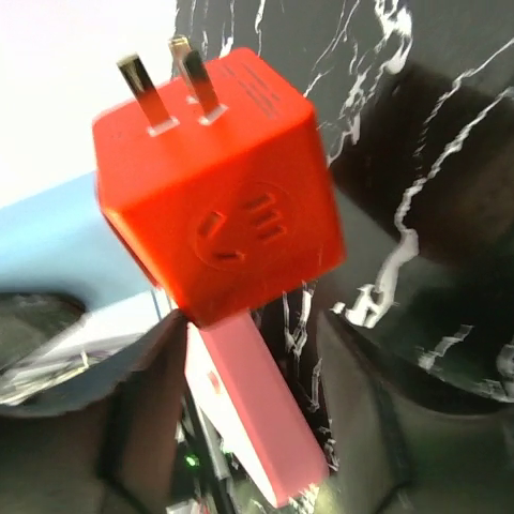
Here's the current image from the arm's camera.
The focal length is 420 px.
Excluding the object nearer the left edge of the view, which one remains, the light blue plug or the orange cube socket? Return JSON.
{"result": "the orange cube socket"}

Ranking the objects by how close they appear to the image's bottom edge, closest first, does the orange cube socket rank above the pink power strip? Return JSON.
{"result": "no"}

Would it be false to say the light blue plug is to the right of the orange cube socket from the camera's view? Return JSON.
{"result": "yes"}

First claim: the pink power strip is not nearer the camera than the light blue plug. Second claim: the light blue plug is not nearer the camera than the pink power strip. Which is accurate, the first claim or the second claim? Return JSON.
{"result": "the first claim"}

